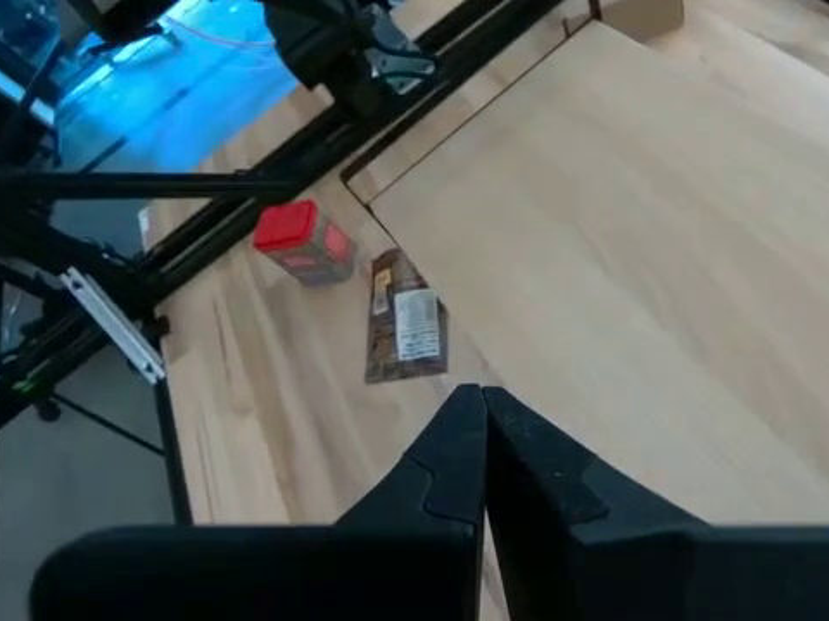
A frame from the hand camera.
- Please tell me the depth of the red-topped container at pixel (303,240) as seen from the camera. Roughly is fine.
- 51 centimeters
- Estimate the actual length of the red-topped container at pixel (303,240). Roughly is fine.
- 10 centimeters
